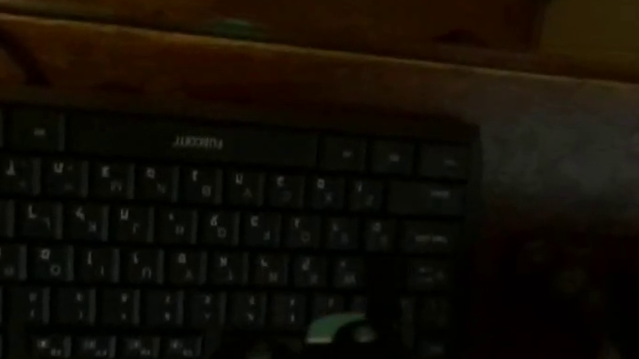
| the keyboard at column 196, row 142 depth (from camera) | 32 cm |
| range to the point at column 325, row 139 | 33 cm |
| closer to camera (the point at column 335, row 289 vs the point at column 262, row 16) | the point at column 335, row 289 |
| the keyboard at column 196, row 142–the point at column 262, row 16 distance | 98 cm |
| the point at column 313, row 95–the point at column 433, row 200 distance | 8 cm |
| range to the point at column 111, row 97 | 32 cm |
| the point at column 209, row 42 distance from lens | 33 cm |
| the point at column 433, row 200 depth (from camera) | 34 cm |
